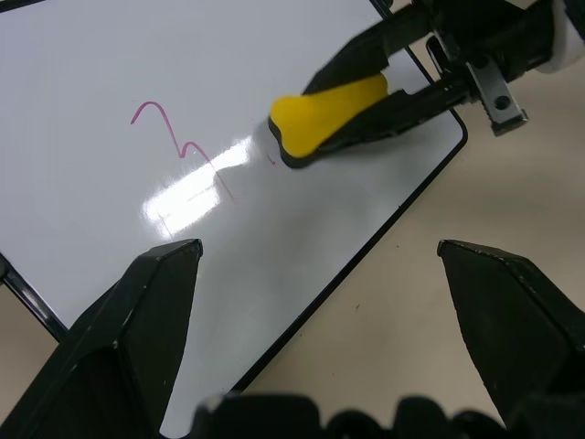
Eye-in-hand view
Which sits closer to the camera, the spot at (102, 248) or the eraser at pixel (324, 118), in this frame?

The spot at (102, 248).

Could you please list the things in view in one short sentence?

There is a whiteboard with a pinkish-red squiggle, a yellow and black eraser, and black gripper parts.

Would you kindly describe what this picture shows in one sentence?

A black mechanical gripper holds a yellow and black eraser against a whiteboard marked with a pinkish-red wavy line, seen from between the open jaws of another gripper.

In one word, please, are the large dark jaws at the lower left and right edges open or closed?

Open

